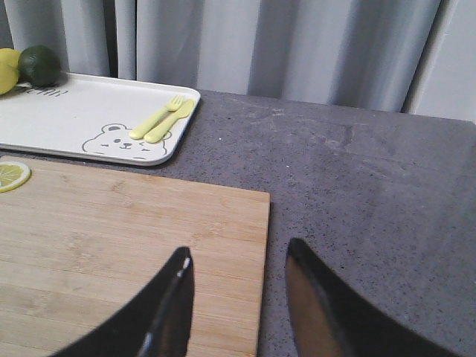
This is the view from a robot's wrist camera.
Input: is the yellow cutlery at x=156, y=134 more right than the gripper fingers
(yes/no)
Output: No
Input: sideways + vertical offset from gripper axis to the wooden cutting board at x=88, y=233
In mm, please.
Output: The alignment correction needed for the wooden cutting board at x=88, y=233 in gripper coordinates is 145 millimeters to the left and 109 millimeters down.
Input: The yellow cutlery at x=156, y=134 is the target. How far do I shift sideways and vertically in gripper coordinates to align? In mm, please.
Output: The alignment correction needed for the yellow cutlery at x=156, y=134 in the end effector's frame is 122 millimeters to the left and 68 millimeters down.
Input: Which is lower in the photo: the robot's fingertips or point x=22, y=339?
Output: In the photo, point x=22, y=339 appears lower than the robot's fingertips.
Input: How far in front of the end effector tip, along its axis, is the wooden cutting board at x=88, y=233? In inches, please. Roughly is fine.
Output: I'd say 8 inches.
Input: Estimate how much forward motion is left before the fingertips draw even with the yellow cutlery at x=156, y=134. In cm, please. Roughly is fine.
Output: 42 centimeters along the approach axis.
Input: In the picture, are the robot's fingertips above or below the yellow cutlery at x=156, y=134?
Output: In the picture, the robot's fingertips are below the yellow cutlery at x=156, y=134.
